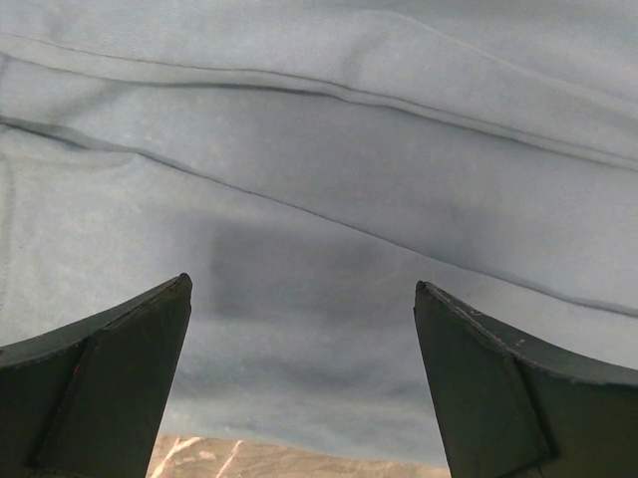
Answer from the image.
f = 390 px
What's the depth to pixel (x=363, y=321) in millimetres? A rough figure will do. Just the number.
189
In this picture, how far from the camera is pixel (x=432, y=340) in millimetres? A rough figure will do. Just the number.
126
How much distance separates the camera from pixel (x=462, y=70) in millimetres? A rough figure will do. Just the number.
158
